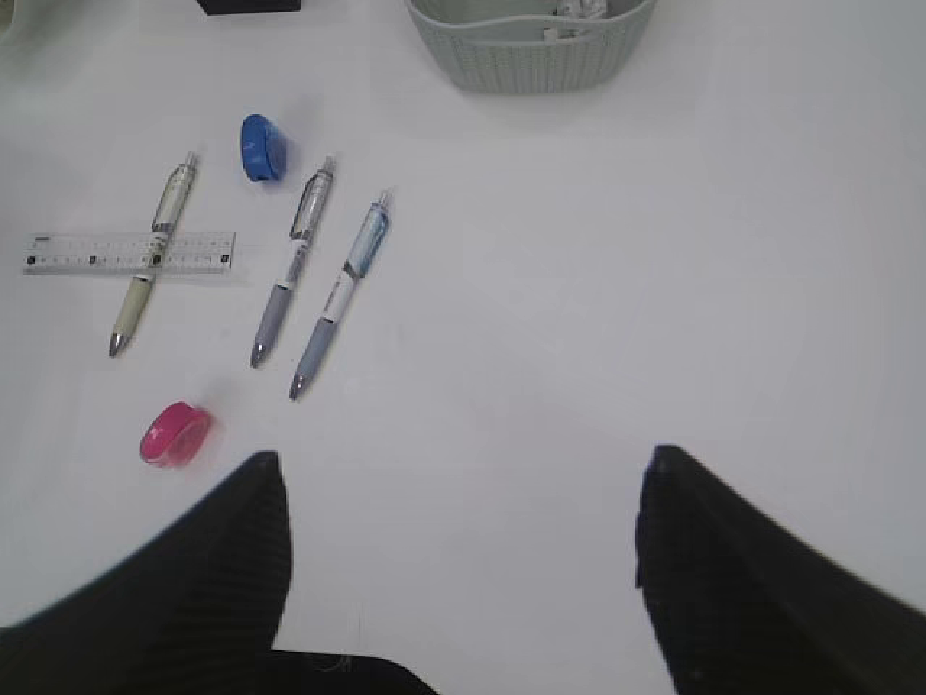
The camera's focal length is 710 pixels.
Drag the pink sharpener horizontally toward the nearest side edge of the frame. Which of its sides is at the front, right or left? Answer: left
If the gripper needs to reach the pink sharpener, does it go left or right from the camera's viewpoint? Answer: left
